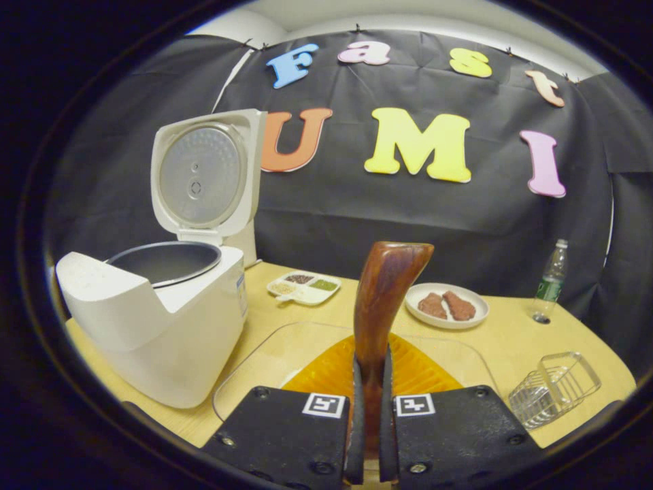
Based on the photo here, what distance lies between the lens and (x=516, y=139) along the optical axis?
17.37 inches

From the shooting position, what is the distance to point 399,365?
90mm

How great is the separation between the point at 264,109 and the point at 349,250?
2.346 feet

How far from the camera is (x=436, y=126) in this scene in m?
0.55

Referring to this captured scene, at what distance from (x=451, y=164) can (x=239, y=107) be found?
0.88 m

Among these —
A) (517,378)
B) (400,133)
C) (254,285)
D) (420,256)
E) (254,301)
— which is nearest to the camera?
(420,256)

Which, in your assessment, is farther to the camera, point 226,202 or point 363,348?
point 226,202

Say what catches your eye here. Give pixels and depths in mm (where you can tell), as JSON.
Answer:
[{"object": "open rice cooker", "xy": [158, 320]}, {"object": "small divided seasoning dish", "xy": [304, 286], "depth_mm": 528}, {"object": "white plate", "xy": [447, 321], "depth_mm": 327}, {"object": "clear tray", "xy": [260, 367]}, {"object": "wire chopstick holder", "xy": [552, 388]}, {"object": "water bottle", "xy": [549, 279]}]

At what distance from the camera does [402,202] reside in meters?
0.62

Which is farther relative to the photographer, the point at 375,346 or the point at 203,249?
the point at 203,249

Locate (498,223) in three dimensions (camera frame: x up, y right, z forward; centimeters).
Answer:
(8.2, 52.8, 51.7)

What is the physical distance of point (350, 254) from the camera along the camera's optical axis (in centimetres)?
68.3

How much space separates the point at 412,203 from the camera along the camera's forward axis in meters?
0.61

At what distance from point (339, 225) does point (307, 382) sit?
0.62 metres

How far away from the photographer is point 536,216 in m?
0.46

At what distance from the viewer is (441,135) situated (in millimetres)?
551

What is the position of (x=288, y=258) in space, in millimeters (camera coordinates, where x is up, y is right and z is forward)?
(-53, -131, 742)

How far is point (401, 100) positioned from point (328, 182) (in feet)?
1.43
